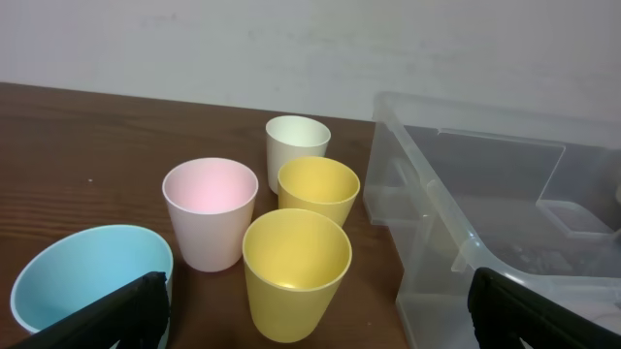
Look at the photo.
Aligning the TCP with the blue cup @ (104, 256) requires a shift to the left.
Depth-wise, along the approach, the pink cup @ (210, 187) lies in front of the fingers by 0.188 m.
To center on the pink cup @ (210, 187), the arm must translate left.
